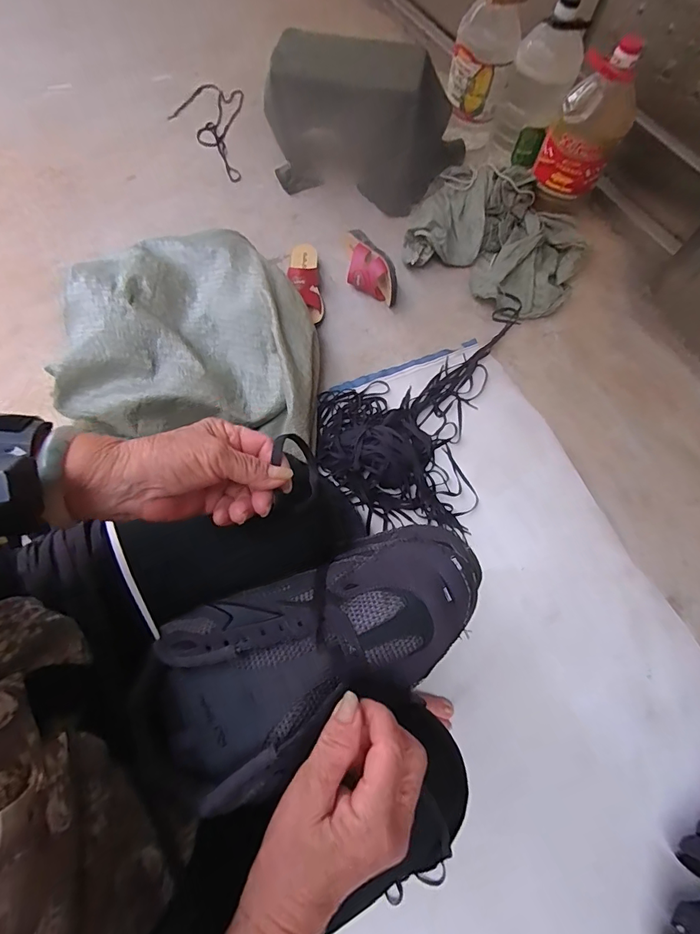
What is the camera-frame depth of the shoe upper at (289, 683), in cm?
32.9
